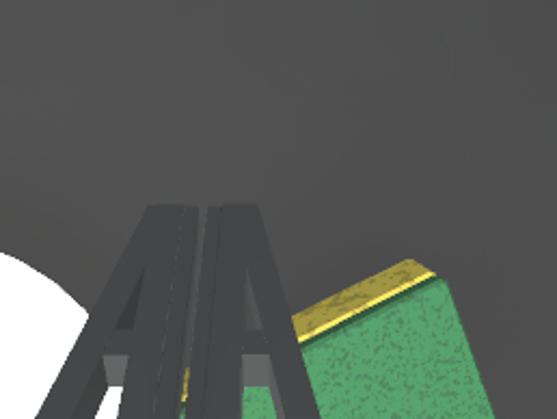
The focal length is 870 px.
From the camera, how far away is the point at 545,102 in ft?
0.913

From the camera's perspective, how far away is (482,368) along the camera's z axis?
292 mm

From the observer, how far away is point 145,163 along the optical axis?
24.7 centimetres

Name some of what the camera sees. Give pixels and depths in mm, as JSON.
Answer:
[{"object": "sponge", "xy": [370, 402], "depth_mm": 254}]

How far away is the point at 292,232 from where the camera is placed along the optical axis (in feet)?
0.865

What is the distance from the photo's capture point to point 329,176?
26.3 centimetres

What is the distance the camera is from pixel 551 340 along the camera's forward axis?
297 millimetres
